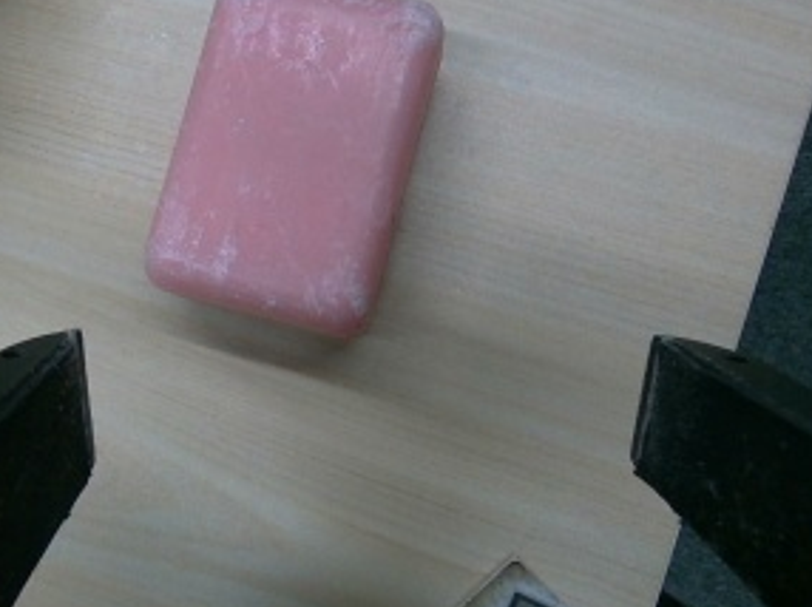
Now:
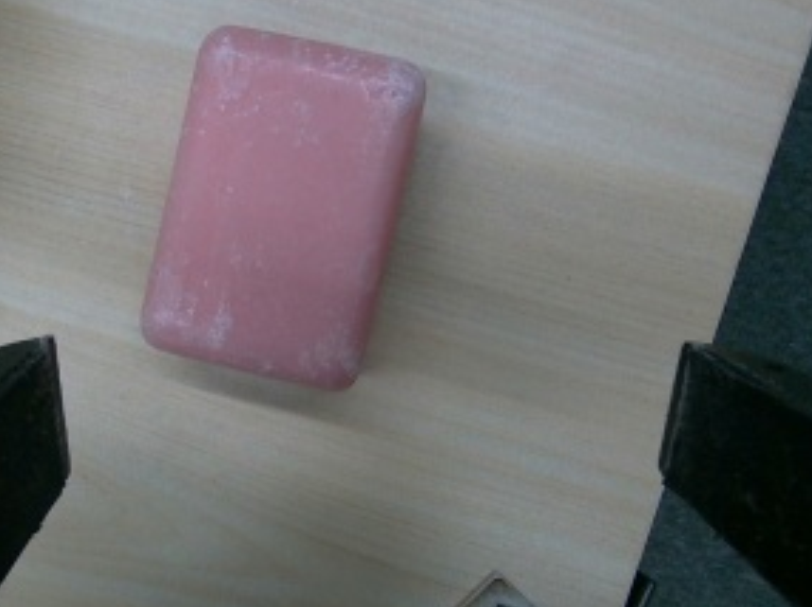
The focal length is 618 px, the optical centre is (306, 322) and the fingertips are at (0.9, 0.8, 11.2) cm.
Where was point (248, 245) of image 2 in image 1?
[257, 176]
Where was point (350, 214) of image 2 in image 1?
[363, 145]
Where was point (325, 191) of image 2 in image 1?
[337, 123]
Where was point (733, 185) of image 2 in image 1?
[765, 146]
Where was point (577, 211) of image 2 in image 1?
[601, 170]
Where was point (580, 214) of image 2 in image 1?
[604, 173]
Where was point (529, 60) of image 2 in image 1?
[551, 21]
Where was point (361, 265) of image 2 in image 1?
[373, 197]
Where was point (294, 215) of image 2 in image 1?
[306, 146]
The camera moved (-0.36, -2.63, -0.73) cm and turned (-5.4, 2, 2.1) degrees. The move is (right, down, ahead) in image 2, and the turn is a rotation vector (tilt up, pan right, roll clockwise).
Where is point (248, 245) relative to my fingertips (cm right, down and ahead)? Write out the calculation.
Match in image 1: (257, 176)
Lens distortion: small
Without the rotation = (257, 176) rotated by (5.4, -2, -2.1) degrees = (227, 115)
Disparity in y = 115 - 245 = -130 px
Pixels from centre = 115 - 322 = -207 px
Depth = (focal length × move down - pixels from centre × move ahead) / disparity = (618 × (-2.63) - (-207) × (-0.73)) / (-130) = (-1625.34 - 151.11) / (-130) = -1776.45 / (-130) = 13.7 cm
Right of the camera = (x - centre x) × depth / focal length = (248 - 306) × 13.7 / 618 = -1.3 cm
Down from the camera = (y - centre y) × depth / focal length = (245 - 322) × 13.7 / 618 = -1.7 cm
From the fingertips = (right, down, depth) - fingertips = (-1.3, -1.7, 13.7) - (0.9, 0.8, 11.2) = (-2.2, -2.5, 2.5) cm
Would closing now pinch that exact spot? no
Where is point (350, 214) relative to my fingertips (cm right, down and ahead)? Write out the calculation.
Match in image 1: (363, 145)
Lens distortion: small
Without the rotation = (363, 145) rotated by (5.4, -2, -2.1) degrees = (335, 79)
Disparity in y = 79 - 214 = -135 px
Pixels from centre = 79 - 322 = -243 px
Depth = (focal length × move down - pixels from centre × move ahead) / disparity = (618 × (-2.63) - (-243) × (-0.73)) / (-135) = (-1625.34 - 177.39) / (-135) = -1802.73 / (-135) = 13.4 cm
Right of the camera = (x - centre x) × depth / focal length = (350 - 306) × 13.4 / 618 = 1.0 cm
Down from the camera = (y - centre y) × depth / focal length = (214 - 322) × 13.4 / 618 = -2.3 cm
From the fingertips = (right, down, depth) - fingertips = (1.0, -2.3, 13.4) - (0.9, 0.8, 11.2) = (0.1, -3.1, 2.2) cm
Would closing now pinch that exact spot? no
